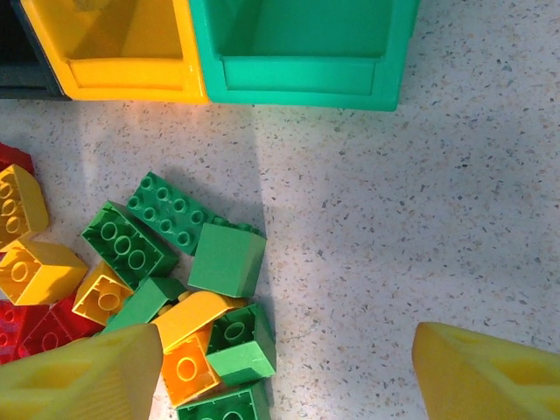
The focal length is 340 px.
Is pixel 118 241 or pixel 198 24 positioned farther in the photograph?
pixel 118 241

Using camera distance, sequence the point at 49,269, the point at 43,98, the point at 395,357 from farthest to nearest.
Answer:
1. the point at 43,98
2. the point at 49,269
3. the point at 395,357

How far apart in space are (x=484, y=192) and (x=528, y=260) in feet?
0.144

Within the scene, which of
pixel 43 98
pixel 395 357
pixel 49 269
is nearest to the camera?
pixel 395 357

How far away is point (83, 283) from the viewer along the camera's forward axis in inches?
9.29

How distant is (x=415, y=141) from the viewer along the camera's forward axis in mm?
217

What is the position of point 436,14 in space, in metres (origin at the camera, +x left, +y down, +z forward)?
(-0.106, -0.137, 0.232)

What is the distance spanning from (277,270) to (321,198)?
0.055 meters

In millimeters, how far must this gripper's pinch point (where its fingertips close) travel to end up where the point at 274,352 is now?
124

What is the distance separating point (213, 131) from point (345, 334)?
169mm

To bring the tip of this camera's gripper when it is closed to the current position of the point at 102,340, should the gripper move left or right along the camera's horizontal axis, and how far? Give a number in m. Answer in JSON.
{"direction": "left", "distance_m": 0.043}

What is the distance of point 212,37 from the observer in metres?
0.201

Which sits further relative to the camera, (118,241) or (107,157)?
(107,157)

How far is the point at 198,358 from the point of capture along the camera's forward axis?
0.666 ft

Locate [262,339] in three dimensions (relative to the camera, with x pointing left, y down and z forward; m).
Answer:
(0.011, 0.072, 0.195)

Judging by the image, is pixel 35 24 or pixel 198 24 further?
pixel 35 24

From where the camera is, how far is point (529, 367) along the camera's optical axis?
0.070 metres

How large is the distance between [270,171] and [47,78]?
18.4 centimetres

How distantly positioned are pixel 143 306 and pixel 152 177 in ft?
0.285

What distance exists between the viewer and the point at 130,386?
2.98 inches

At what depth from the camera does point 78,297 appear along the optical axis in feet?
0.734

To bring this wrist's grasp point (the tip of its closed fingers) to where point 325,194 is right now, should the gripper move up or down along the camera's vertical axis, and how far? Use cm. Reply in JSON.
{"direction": "up", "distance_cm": 4.7}

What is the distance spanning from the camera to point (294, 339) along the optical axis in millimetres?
210

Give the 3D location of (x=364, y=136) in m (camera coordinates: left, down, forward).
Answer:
(-0.055, -0.051, 0.227)

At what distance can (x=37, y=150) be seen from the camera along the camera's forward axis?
0.985ft

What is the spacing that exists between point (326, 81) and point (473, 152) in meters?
0.099

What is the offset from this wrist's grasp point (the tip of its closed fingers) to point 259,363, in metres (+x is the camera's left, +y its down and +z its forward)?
(0.014, 0.050, 0.098)
